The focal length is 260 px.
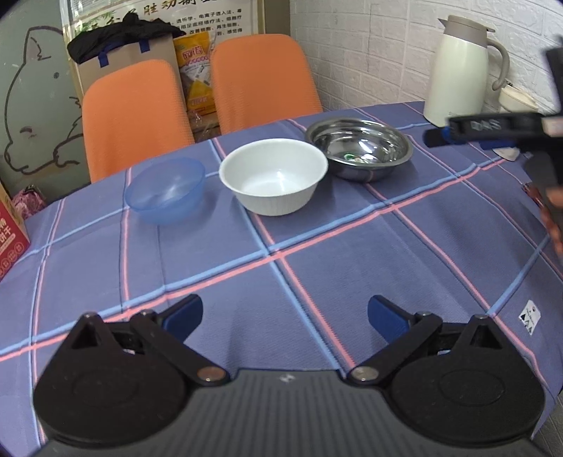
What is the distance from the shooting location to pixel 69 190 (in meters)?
1.076

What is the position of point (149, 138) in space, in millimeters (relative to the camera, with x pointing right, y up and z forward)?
(-433, 290, 677)

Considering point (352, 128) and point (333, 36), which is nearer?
point (352, 128)

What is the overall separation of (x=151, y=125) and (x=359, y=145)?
2.099 feet

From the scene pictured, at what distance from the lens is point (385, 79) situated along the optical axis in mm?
698

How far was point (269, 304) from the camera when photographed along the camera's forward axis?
212 millimetres

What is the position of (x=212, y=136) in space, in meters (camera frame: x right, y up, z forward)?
(-0.332, 0.408, 1.013)

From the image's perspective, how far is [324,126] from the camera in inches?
13.78

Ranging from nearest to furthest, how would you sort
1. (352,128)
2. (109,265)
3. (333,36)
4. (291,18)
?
1. (109,265)
2. (352,128)
3. (333,36)
4. (291,18)

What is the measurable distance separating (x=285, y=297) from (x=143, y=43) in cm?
109.3

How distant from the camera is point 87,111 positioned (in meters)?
0.563

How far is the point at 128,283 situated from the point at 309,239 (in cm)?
19.1

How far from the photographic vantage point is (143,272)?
234 millimetres

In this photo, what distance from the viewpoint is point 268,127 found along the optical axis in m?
0.438

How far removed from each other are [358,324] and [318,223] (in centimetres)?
11.8

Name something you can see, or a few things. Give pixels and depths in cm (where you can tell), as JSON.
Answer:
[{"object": "clear blue plastic bowl", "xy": [165, 190]}, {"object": "red box", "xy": [10, 235]}, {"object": "steel bowl", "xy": [359, 147], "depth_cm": 34.6}, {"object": "white bowl", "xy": [274, 174], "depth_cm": 31.8}, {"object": "checked blue tablecloth", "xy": [316, 281], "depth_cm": 22.6}]

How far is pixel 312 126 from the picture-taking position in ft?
1.131
